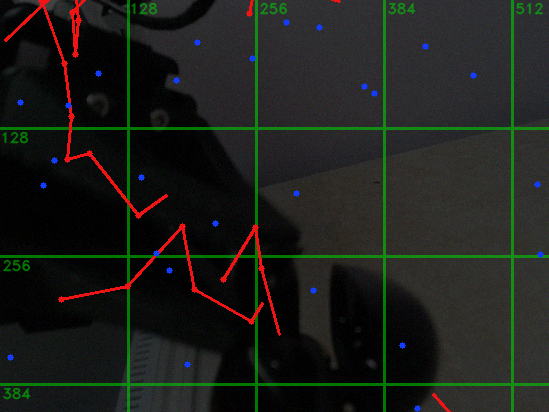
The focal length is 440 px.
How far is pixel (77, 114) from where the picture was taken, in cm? 9.3 centimetres
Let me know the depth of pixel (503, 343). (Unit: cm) 36.0 centimetres
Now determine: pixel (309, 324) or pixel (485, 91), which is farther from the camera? pixel (485, 91)
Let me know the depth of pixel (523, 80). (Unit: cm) 76.7 centimetres
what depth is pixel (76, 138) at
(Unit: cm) 9.1 centimetres
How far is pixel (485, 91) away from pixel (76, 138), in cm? 84.5 centimetres
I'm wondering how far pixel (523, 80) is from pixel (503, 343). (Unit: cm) 61.9 centimetres
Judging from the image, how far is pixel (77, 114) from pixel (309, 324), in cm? 39.2 centimetres
